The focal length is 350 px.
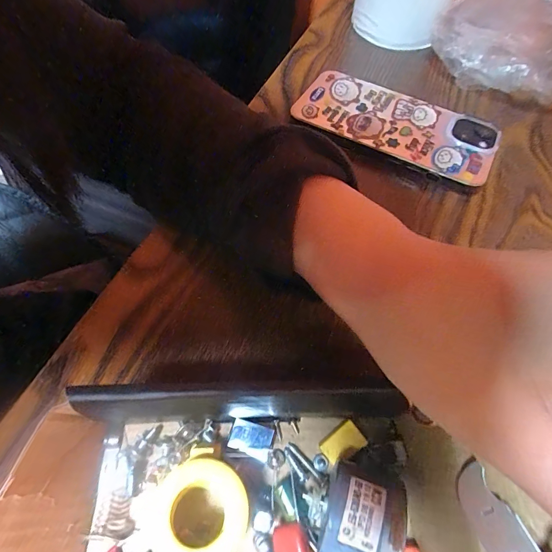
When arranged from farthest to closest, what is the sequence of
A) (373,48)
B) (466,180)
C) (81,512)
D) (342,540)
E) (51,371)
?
(373,48) > (466,180) > (51,371) > (81,512) > (342,540)

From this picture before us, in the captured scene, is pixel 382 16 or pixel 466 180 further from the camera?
pixel 382 16

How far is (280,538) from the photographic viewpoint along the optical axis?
0.415 ft

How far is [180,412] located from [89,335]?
6.6 cm

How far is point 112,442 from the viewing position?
147 mm

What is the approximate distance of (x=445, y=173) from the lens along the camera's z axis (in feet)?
0.732

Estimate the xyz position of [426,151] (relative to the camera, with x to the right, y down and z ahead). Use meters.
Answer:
(0.100, -0.083, 0.230)

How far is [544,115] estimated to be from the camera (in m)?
0.255

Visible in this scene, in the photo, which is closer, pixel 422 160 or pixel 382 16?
pixel 422 160

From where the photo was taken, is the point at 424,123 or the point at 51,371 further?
the point at 424,123

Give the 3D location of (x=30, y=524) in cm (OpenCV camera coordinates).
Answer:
(-8.2, 8.2, 11.5)

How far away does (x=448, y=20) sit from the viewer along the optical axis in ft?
0.838

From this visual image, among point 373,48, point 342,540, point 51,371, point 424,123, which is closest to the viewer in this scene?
point 342,540

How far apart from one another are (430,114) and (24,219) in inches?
20.27

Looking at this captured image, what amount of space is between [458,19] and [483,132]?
0.089m

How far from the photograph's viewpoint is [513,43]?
0.233 meters

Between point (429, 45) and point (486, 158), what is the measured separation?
0.127 meters

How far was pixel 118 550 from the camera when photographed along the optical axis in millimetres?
130

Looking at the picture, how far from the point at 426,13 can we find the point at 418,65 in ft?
0.118

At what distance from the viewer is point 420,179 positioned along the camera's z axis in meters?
0.227

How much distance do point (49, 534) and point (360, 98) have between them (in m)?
0.299

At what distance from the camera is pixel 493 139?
23.3cm

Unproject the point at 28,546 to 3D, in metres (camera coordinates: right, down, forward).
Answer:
(-0.081, 0.089, 0.113)
